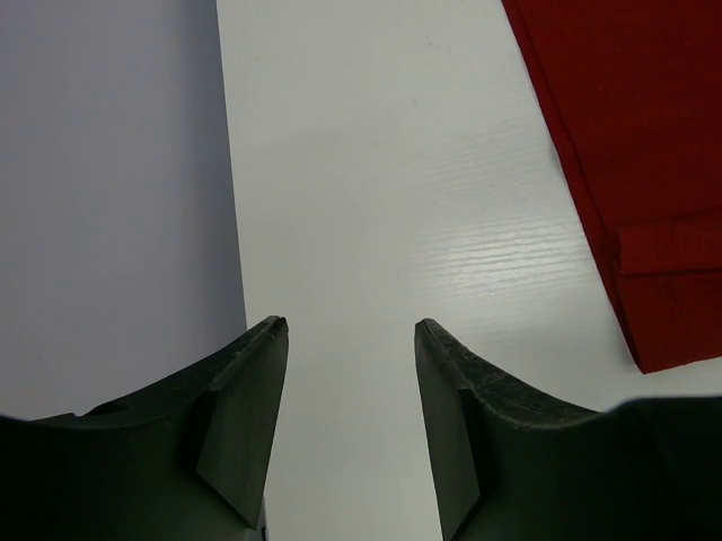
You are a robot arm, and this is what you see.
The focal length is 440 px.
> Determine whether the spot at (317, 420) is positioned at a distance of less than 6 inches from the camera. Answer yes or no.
No
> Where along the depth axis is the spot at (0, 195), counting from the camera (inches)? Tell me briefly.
The distance between the lens and the spot at (0, 195) is 20.8 inches.
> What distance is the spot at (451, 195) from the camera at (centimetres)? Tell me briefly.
The spot at (451, 195) is at a depth of 30.0 centimetres.
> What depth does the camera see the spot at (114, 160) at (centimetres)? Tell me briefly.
Looking through the camera, the spot at (114, 160) is about 43.8 centimetres away.
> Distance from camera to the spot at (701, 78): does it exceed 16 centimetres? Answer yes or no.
Yes
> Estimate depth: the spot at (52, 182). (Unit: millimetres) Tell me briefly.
The spot at (52, 182) sits 486 millimetres from the camera.
